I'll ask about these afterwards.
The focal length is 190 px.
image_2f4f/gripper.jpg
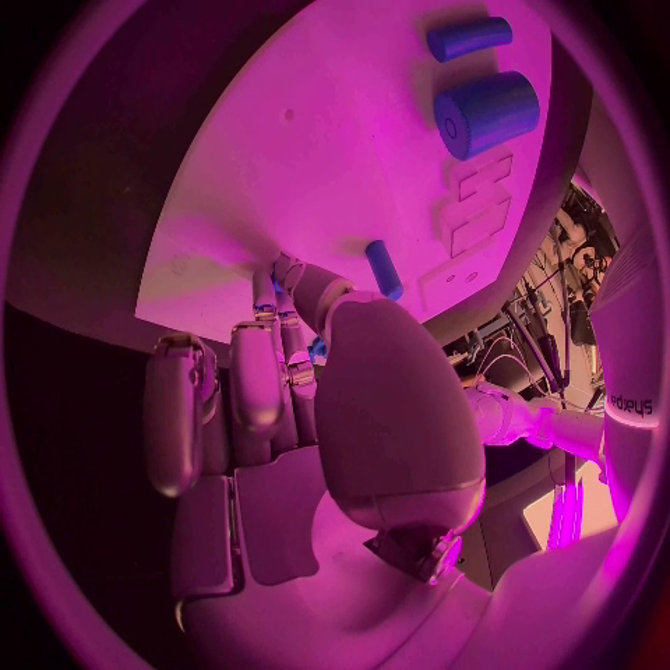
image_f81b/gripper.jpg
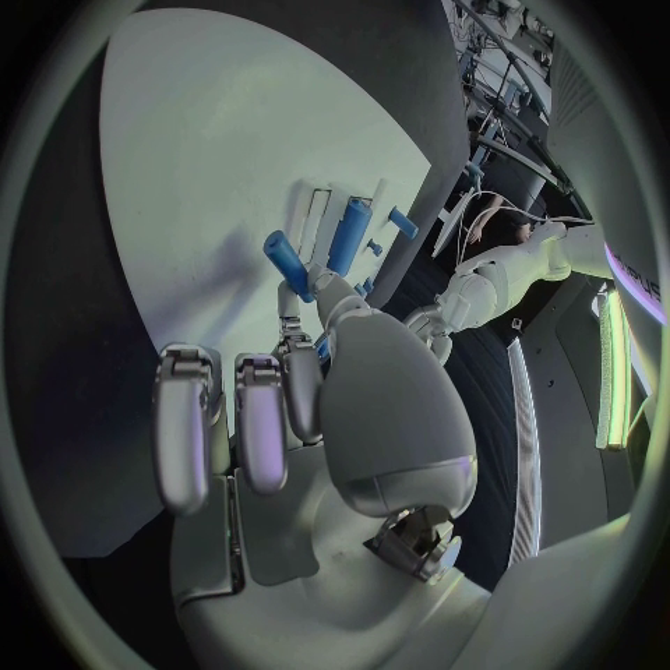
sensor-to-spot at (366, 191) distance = 177 mm
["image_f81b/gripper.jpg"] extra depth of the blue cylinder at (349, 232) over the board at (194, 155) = 96 mm
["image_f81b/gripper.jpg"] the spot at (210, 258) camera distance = 100 mm
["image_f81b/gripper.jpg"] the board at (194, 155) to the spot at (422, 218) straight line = 513 mm
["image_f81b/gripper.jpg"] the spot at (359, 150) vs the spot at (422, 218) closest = the spot at (359, 150)
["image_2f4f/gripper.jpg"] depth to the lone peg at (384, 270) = 130 mm
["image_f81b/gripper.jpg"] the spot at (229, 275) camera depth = 120 mm
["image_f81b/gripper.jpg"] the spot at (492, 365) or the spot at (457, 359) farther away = the spot at (492, 365)
